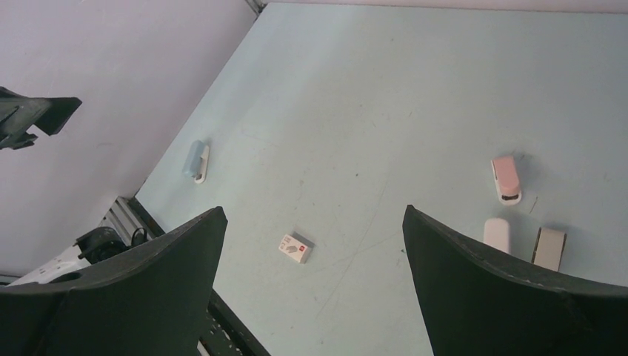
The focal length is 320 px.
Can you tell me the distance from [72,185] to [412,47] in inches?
36.22

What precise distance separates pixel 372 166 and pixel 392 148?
0.04m

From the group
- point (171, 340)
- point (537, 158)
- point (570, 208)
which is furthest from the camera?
point (537, 158)

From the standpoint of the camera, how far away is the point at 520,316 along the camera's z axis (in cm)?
6.4

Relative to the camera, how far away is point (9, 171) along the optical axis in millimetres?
752

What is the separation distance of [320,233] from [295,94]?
34.4cm

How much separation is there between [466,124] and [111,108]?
34.25 inches

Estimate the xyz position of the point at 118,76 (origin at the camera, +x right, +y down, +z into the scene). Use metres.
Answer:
(-0.526, -0.268, 0.838)

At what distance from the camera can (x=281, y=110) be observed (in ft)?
2.42

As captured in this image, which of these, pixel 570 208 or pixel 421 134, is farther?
pixel 421 134

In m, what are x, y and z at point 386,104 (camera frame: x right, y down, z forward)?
(0.131, -0.137, 0.595)

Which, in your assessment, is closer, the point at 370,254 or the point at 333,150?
the point at 370,254

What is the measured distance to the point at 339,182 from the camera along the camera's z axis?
576 millimetres

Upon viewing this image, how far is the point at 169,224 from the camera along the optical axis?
77.3 cm

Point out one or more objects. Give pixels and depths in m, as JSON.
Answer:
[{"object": "pink stapler", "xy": [506, 180], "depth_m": 0.403}]

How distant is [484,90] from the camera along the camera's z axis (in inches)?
20.02

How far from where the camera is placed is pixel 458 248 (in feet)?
0.31

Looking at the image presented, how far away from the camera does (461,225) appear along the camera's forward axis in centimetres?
44.6
